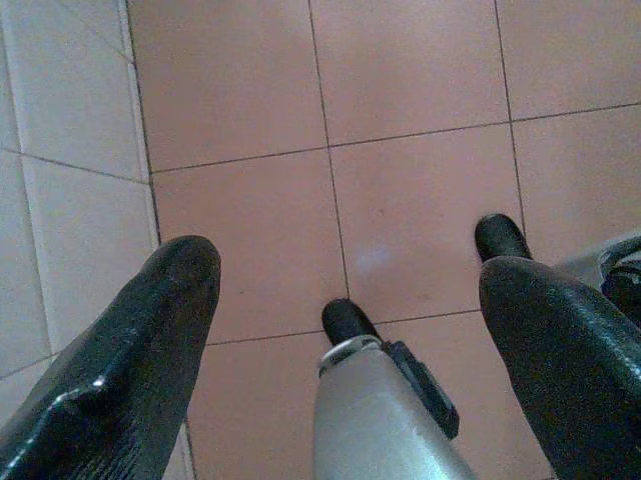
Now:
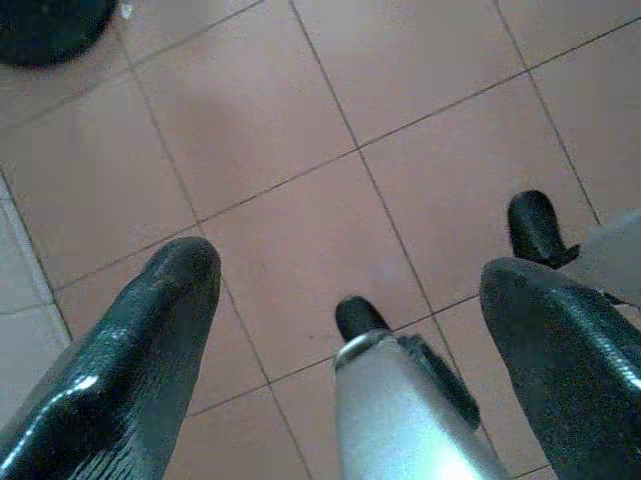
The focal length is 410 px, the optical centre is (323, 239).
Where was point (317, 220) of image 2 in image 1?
[443, 174]
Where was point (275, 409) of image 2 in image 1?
hidden
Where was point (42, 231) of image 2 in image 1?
[153, 109]
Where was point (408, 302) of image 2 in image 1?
hidden
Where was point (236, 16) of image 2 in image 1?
out of view
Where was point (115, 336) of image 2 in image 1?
on the gripper
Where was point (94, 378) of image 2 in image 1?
on the gripper
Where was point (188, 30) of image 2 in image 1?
out of view
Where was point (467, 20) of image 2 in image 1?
out of view
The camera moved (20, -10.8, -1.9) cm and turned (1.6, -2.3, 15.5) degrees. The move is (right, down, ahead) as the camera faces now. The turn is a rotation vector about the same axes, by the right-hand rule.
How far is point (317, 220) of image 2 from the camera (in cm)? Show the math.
Match in image 1: (443, 174)
Lens distortion: small
Corrected for the turn = (443, 174) rotated by (-1.6, 2.3, -15.5) degrees = (440, 153)
Parallax in x = 440 - 317 = 123 px
Pixels from centre = 440 - 323 = 117 px
Depth = (focal length * move right - pixels from centre * move ahead) / parallax = (410 * 20 - 117 * (-1.9)) / 123 = (8200 - (-222.3)) / 123 = 8422.3 / 123 = 68.5 cm
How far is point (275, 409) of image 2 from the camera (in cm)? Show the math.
Match in image 1: hidden, so can't triangulate
Estimated depth: about 69.4 cm
